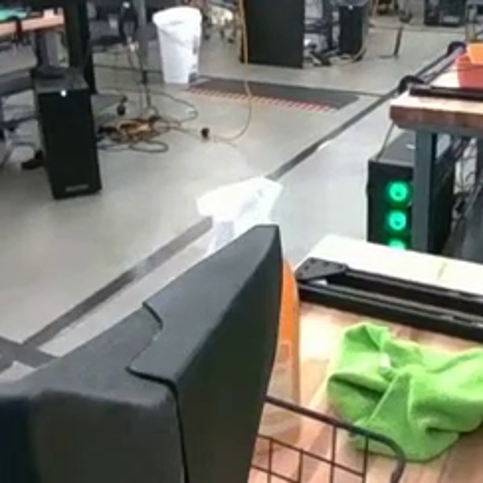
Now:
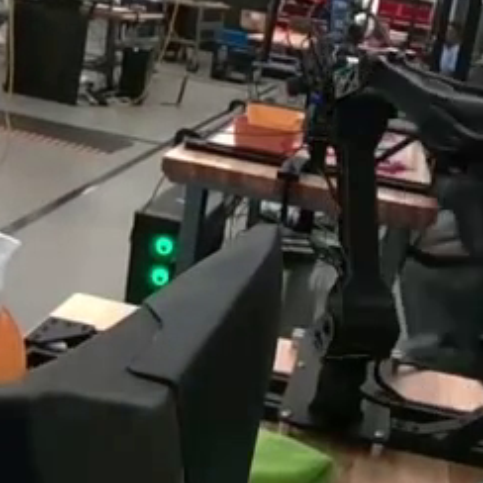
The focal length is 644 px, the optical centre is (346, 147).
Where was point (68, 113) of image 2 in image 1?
[297, 76]
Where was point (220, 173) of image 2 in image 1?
[448, 115]
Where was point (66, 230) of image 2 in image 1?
[307, 183]
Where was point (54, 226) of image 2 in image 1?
[299, 179]
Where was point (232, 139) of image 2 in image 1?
[456, 81]
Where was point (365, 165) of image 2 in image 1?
moved
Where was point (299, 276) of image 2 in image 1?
out of view
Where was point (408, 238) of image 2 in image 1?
out of view
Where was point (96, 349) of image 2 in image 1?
on the gripper
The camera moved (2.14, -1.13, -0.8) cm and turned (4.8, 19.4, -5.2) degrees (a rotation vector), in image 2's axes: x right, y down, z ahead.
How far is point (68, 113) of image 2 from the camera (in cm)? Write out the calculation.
Same point in image 1: (297, 76)
Lens distortion: small
Without the rotation = (297, 76) rotated by (-4.8, -19.4, 5.2) degrees = (69, 112)
Parallax in x = 69 − 68 = 1 px, too small to triangulate
Estimated depth ≈ 539.8 cm
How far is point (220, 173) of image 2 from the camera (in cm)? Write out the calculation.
Same point in image 1: (448, 115)
Lens distortion: small
Without the rotation = (448, 115) rotated by (-4.8, -19.4, 5.2) degrees = (228, 169)
Parallax in x = 228 − 220 = 8 px, too small to triangulate
Estimated depth ≈ 179.0 cm
